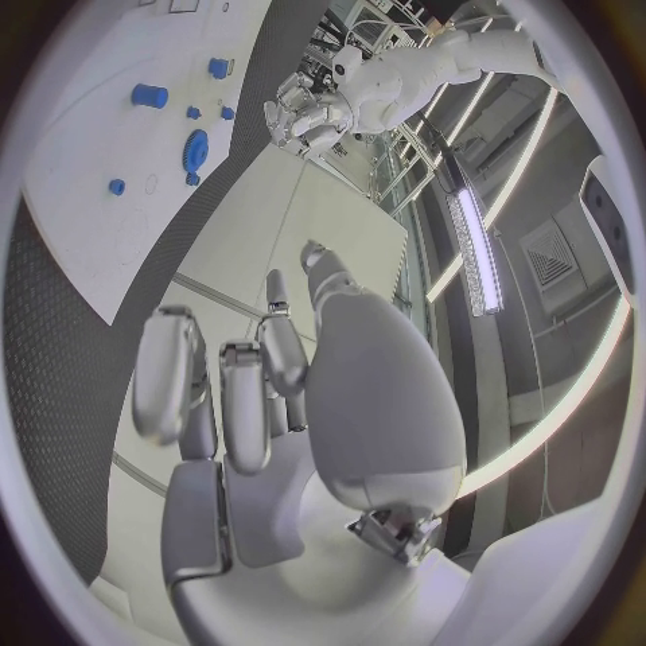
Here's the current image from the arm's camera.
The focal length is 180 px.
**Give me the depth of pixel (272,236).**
Close to 125.0 cm.

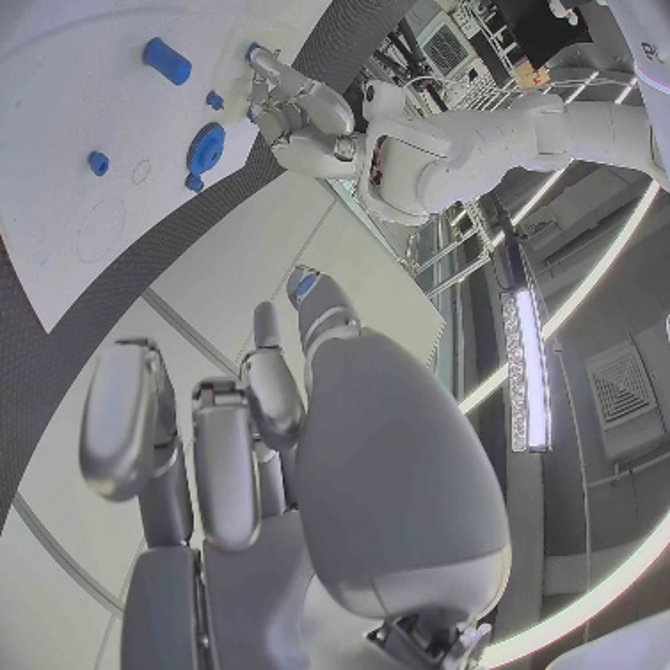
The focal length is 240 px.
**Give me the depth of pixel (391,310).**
Close to 135.4 cm.

